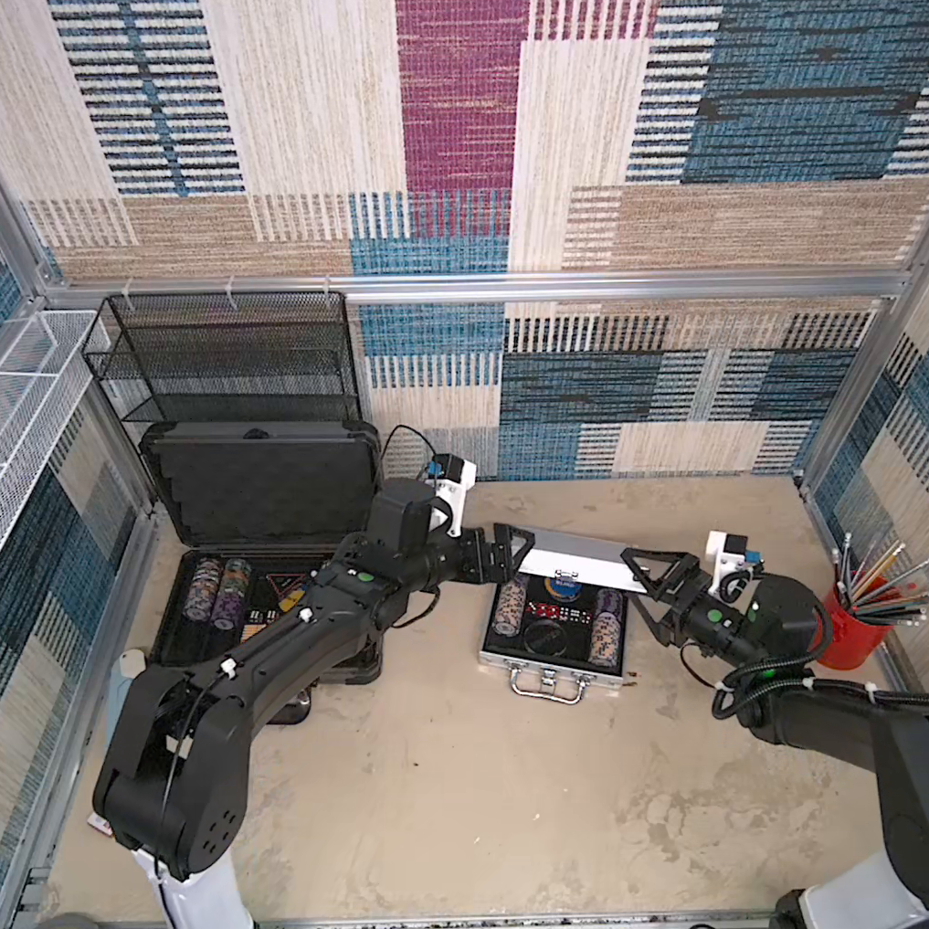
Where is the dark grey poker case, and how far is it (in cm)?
(244, 511), 102.3 cm
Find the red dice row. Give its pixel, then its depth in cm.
(535, 607), 104.1 cm
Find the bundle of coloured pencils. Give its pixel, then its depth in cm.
(876, 592), 95.9 cm
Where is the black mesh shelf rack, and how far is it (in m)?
(187, 356), 1.055 m
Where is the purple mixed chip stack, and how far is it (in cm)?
(227, 607), 102.1 cm
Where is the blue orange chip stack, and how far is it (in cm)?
(197, 606), 102.2 cm
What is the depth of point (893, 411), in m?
1.036
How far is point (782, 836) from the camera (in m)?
0.849
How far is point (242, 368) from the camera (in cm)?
108.0
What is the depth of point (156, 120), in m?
0.798
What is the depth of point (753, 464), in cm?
126.0
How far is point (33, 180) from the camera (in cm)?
85.0
